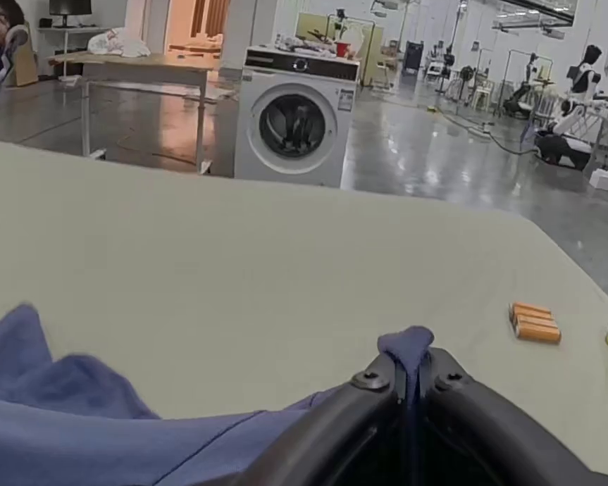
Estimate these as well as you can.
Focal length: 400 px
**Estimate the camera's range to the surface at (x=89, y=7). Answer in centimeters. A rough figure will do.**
501 centimeters

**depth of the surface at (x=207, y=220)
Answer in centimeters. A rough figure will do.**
82 centimeters

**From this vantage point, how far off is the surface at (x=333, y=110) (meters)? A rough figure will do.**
1.97 meters

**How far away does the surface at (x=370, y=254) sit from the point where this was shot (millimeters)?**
754 millimeters

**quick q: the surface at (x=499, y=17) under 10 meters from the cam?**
yes

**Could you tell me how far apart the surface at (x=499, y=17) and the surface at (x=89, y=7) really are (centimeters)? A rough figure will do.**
747 centimeters

